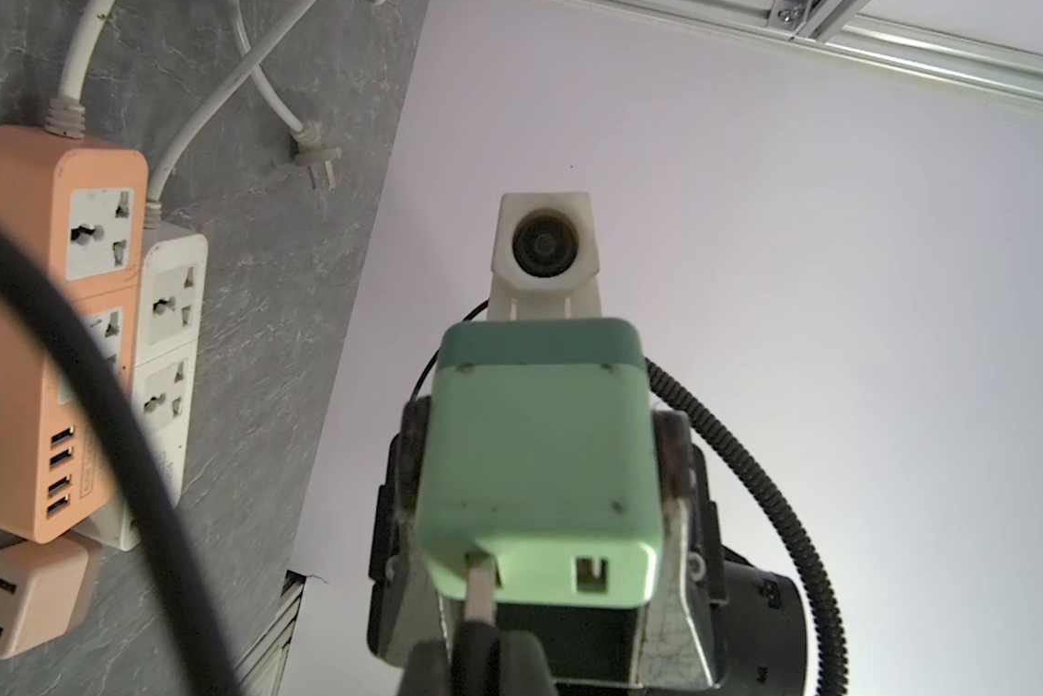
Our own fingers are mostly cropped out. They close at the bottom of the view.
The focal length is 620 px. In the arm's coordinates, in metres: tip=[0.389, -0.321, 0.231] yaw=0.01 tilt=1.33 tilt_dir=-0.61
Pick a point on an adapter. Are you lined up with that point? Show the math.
Adapter: at (536, 462)
Spot straight below the gripper: left of the image
Error right in the image ≈ 0.028 m
Error up in the image ≈ 0.017 m
Image right, in the arm's axes = (cos(yaw), sin(yaw)) = (cos(0.01), sin(0.01)) = (1.000, 0.010)
Image up, in the arm's axes = (-sin(yaw), cos(yaw)) = (-0.010, 1.000)
Move = error right × image right + error up × image up = 0.028 × (1.000, 0.010) + 0.017 × (-0.010, 1.000) = (0.028, 0.017) m
Target = tip + move = (0.389, -0.321) + (0.028, 0.017) = (0.417, -0.304) m
Length of the move = √(0.028² + 0.017²) = 0.033 m
Lined up (within 0.02 m)? 0.033 ≥ 0.02, so no
